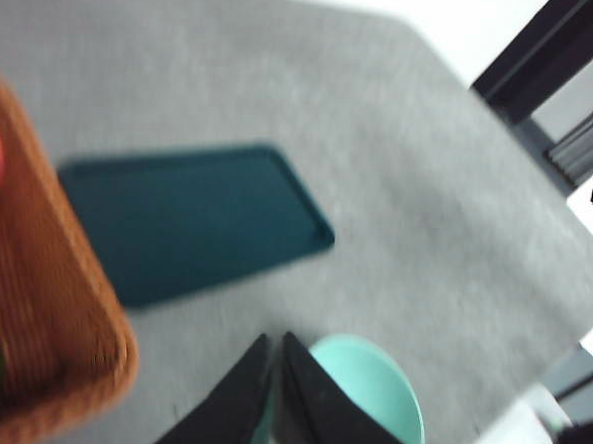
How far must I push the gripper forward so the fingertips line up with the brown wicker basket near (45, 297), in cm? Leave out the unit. 18.9
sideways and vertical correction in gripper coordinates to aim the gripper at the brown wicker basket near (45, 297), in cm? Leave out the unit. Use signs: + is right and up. [-16.6, -8.5]
